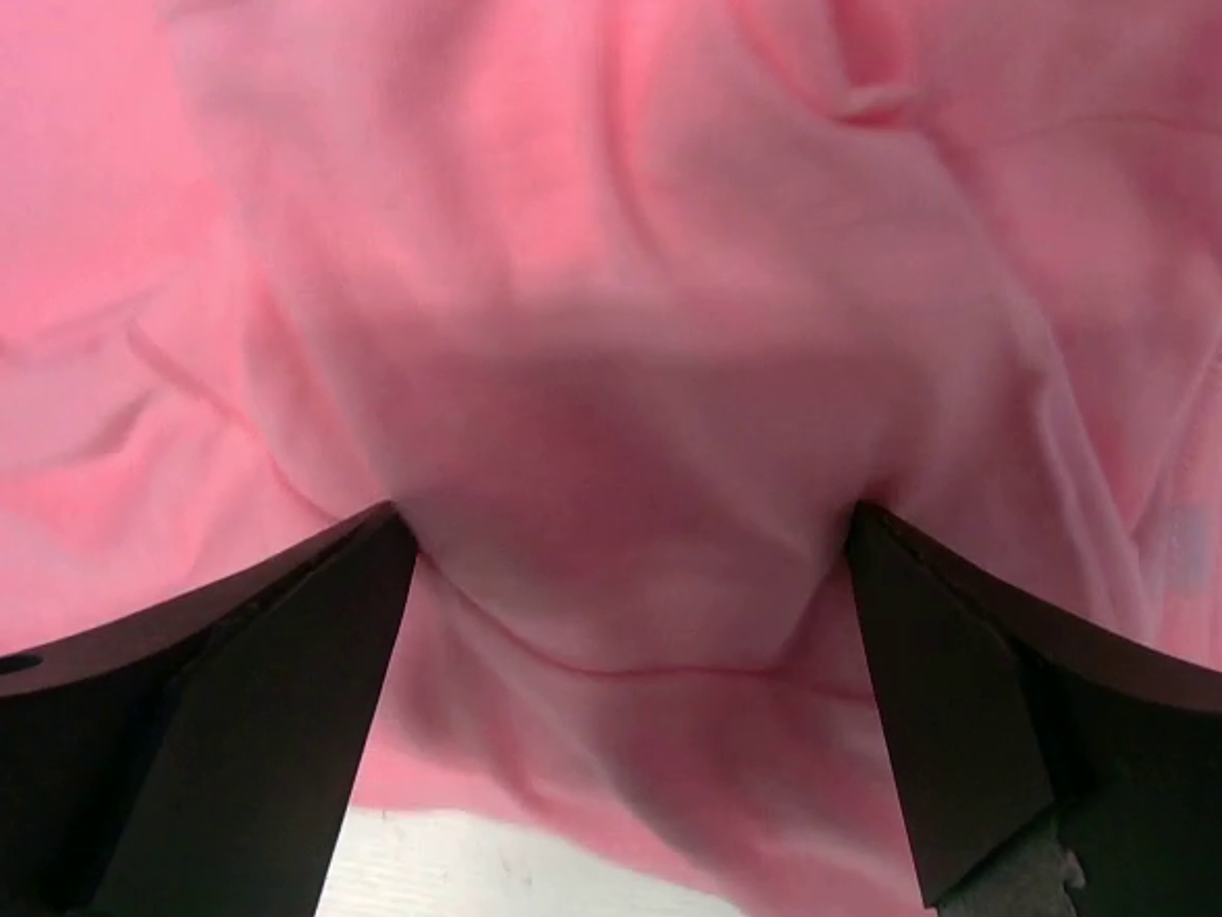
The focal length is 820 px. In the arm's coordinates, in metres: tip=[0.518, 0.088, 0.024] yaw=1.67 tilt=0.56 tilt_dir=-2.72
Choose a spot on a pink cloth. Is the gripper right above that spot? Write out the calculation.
Pink cloth: at (626, 248)
Spot straight below the gripper: (631, 523)
Error right in the picture ≈ 0.000 m
Error up in the picture ≈ 0.049 m
Picture right, in the arm's axes = (cos(yaw), sin(yaw)) = (cos(1.67), sin(1.67)) = (-0.099, 0.995)
Picture up, in the arm's axes = (-sin(yaw), cos(yaw)) = (-0.995, -0.099)
Move = error right × picture right + error up × picture up = 0.000 × (-0.099, 0.995) + 0.049 × (-0.995, -0.099) = (-0.049, -0.005) m
Target = tip + move = (0.518, 0.088) + (-0.049, -0.005) = (0.469, 0.083) m
Length of the move = √((-0.049)² + (-0.005)²) = 0.049 m
Lined up (within 0.02 m)? 0.049 ≥ 0.02, so no
